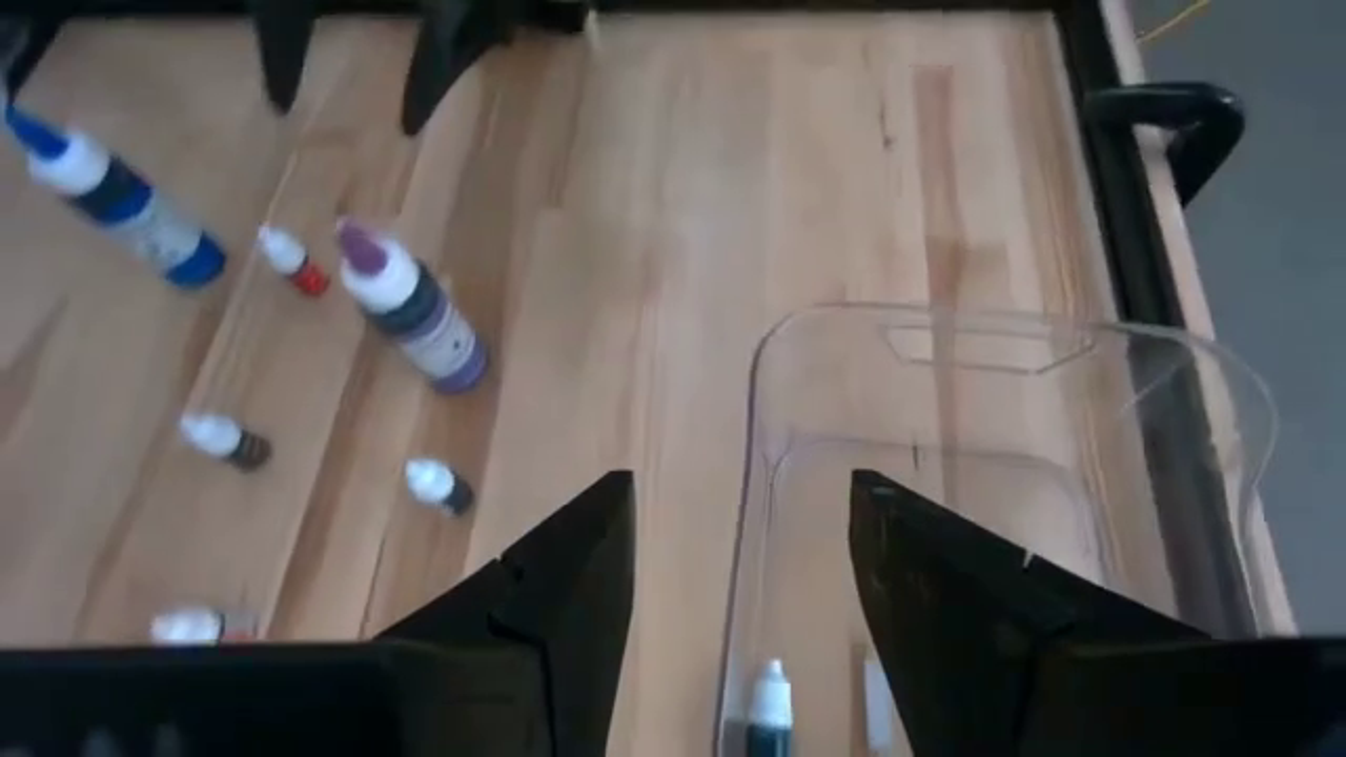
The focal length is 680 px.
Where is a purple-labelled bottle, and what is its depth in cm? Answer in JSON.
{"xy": [390, 282], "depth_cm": 28.0}
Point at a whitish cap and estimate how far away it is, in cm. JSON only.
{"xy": [213, 432], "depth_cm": 31.9}
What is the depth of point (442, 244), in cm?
40.2
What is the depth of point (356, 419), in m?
0.358
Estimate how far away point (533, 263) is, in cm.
39.2
